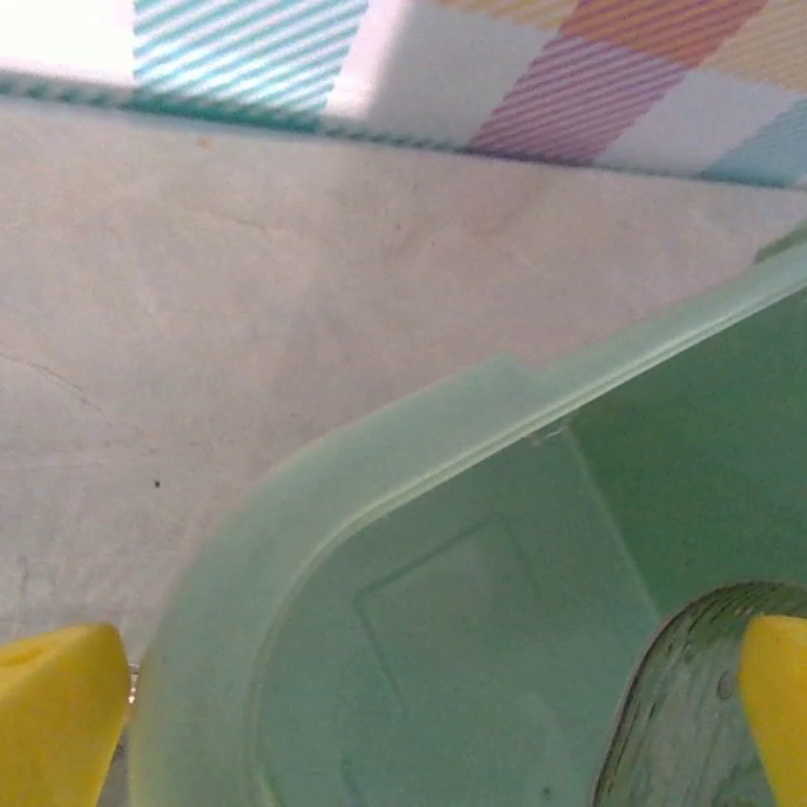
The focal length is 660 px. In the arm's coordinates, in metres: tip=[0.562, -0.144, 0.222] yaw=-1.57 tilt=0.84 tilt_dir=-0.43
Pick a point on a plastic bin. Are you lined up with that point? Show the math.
Plastic bin: pixel (426, 612)
Spot straight below the gripper: (220, 623)
Gap right in the picture ≈ 0.087 m
Gap up in the picture ≈ 0.003 m
Picture right, in the arm's axes = (cos(yaw), sin(yaw)) = (cos(-1.57), sin(-1.57)) = (0.001, -1.000)
Picture up, in the arm's axes = (-sin(yaw), cos(yaw)) = (1.000, 0.001)
Move = gap right × picture right + gap up × picture up = 0.087 × (0.001, -1.000) + 0.003 × (1.000, 0.001) = (0.003, -0.087) m
Goal = tip + move = (0.562, -0.144) + (0.003, -0.087) = (0.565, -0.231) m
Length of the move = √(0.003² + (-0.087)²) = 0.087 m
Lined up (within 0.02 m)? 0.087 ≥ 0.02, so no
